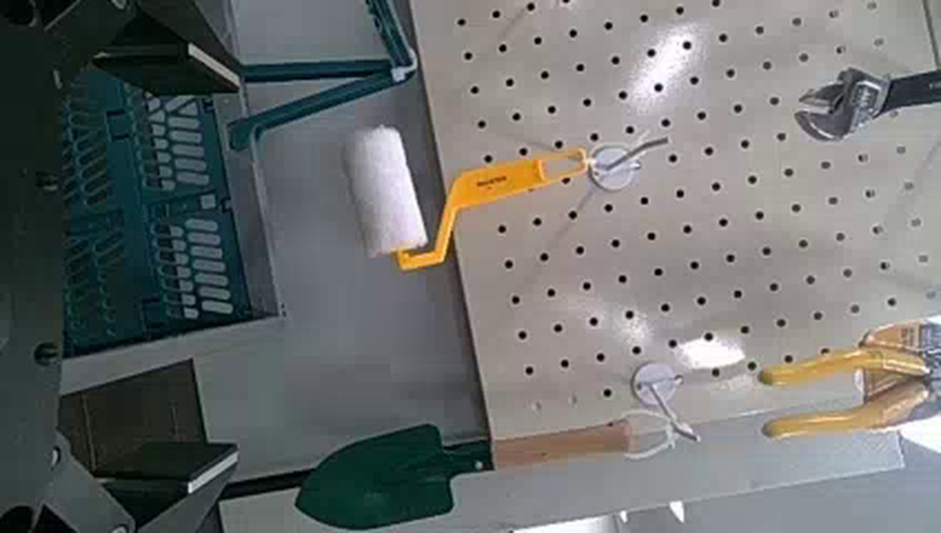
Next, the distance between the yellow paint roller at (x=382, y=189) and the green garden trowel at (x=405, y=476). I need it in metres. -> 0.183m
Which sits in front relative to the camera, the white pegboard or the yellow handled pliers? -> the yellow handled pliers
